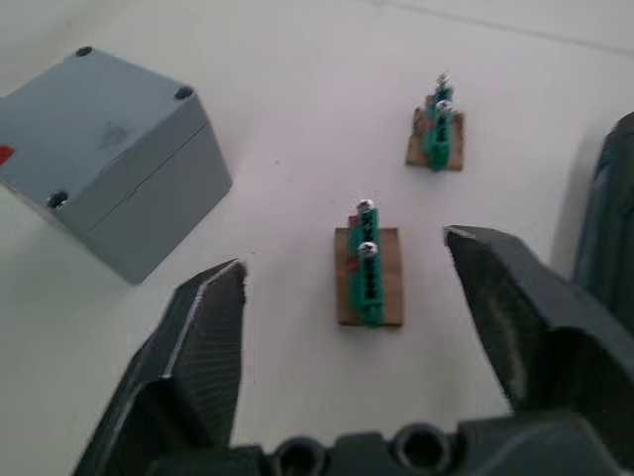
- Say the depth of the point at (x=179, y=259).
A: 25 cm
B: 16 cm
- B: 16 cm
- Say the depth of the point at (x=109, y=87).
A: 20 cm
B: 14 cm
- B: 14 cm
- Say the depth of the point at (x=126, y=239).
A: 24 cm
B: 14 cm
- B: 14 cm
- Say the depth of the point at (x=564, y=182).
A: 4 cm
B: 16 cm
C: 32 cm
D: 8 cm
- B: 16 cm
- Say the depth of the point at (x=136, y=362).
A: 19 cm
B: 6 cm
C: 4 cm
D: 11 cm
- B: 6 cm
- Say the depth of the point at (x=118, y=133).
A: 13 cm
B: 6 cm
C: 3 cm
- A: 13 cm
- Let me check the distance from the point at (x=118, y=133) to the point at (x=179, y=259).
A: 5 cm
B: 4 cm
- A: 5 cm
